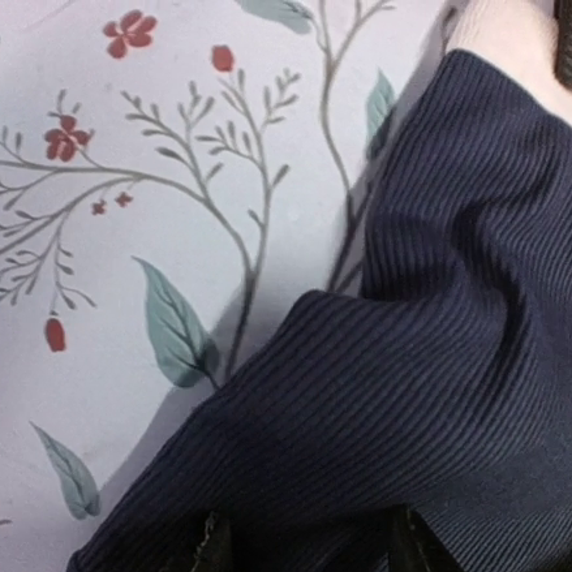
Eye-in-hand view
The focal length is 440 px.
horizontal and vertical gripper correction for the cloth seen at (x=517, y=383) - 4.4 cm right; 3.4 cm up
forward fingertip travel left to the cloth seen at (x=517, y=383) - 1.0 cm
